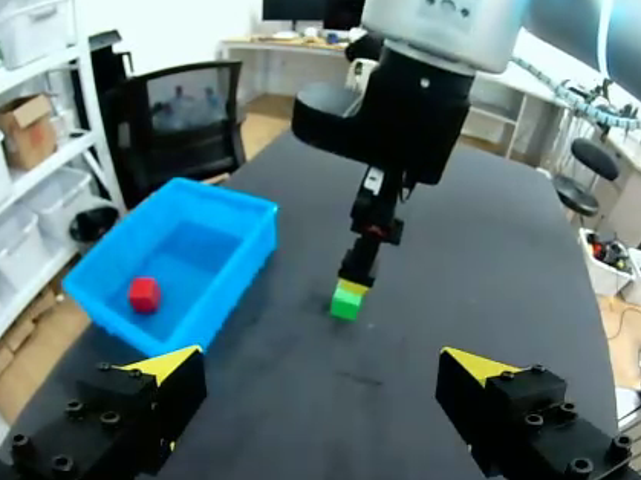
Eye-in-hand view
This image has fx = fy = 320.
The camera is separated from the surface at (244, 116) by 125 cm.
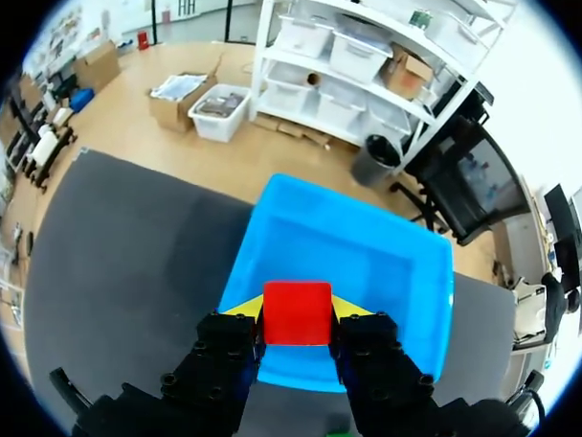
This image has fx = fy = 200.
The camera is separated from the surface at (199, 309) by 18 cm.
